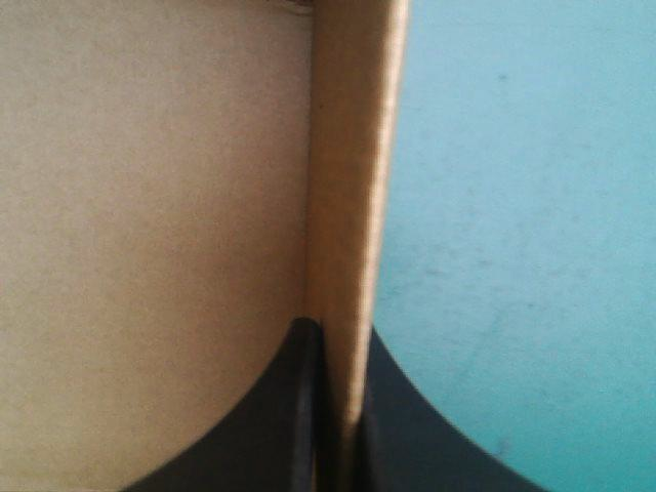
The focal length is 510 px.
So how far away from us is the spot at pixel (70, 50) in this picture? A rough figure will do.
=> ~16 centimeters
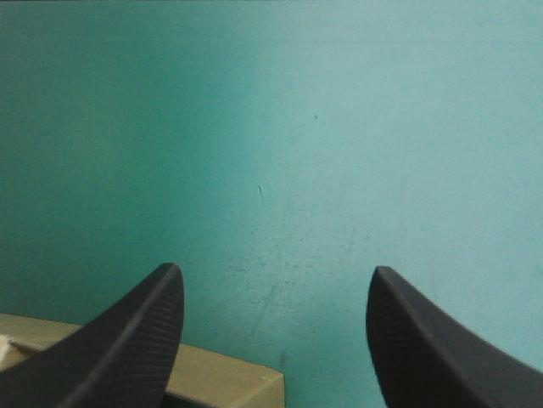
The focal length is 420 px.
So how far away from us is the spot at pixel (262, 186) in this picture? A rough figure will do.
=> ~39 centimeters
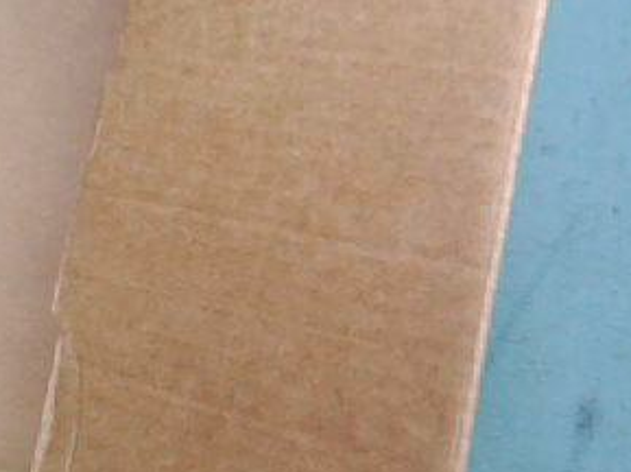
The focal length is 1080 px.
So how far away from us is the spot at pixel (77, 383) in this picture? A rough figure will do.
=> ~23 centimeters
